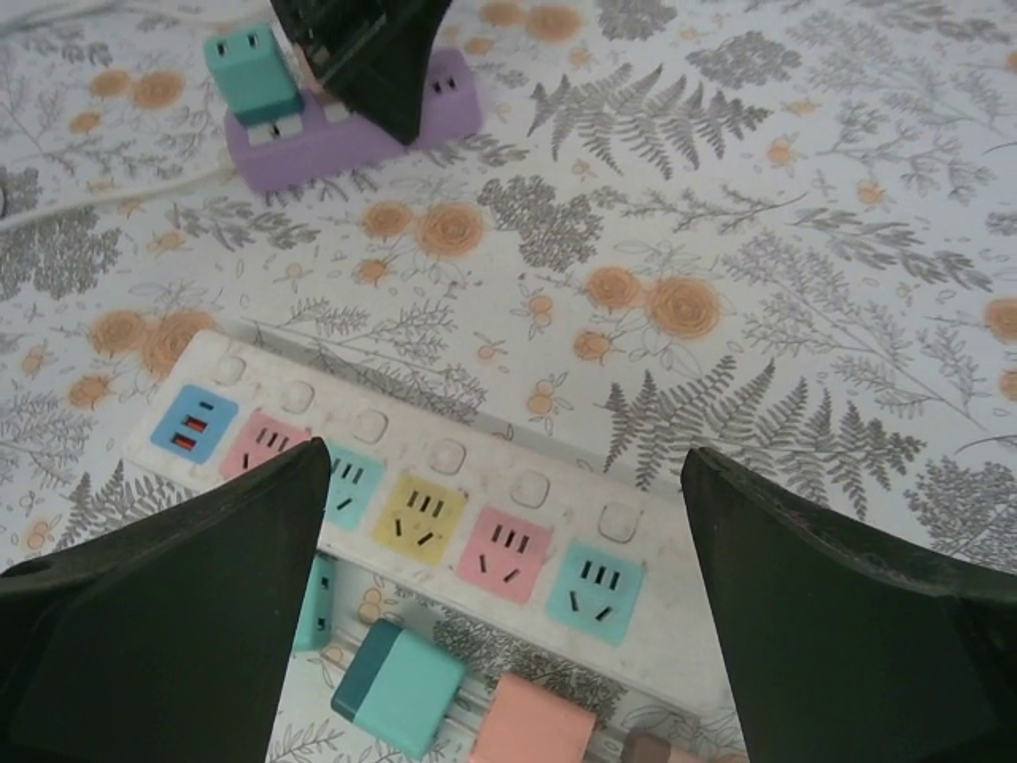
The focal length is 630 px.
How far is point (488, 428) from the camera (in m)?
0.330
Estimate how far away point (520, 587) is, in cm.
26.7
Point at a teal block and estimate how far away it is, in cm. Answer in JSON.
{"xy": [245, 59], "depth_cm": 35.3}
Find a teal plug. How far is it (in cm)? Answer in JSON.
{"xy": [312, 636], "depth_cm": 27.3}
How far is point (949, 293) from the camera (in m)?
0.344
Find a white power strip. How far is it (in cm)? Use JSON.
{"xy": [577, 563], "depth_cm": 26.9}
